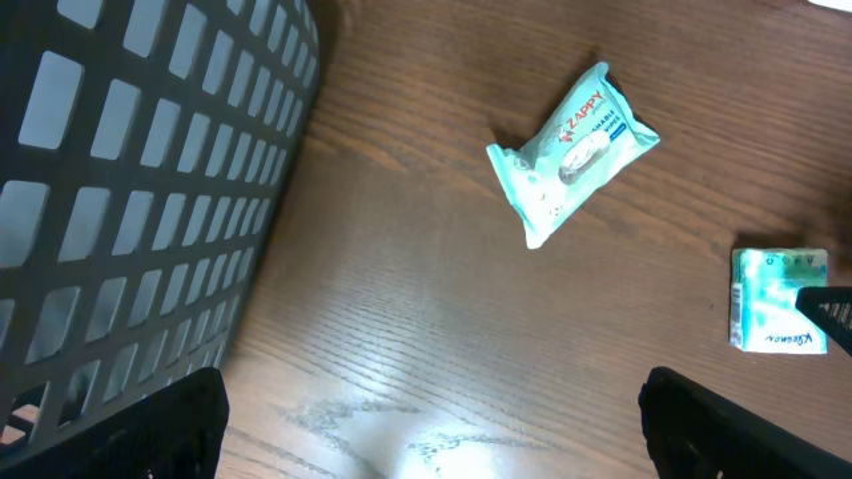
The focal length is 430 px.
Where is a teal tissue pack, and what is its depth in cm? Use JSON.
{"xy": [774, 272], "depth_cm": 30.3}
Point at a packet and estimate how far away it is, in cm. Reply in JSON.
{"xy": [593, 139], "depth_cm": 29.8}
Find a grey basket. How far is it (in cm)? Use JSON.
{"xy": [157, 88], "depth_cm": 15.7}
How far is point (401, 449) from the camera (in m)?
0.355
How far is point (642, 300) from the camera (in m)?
0.337
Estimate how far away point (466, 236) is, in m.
0.345
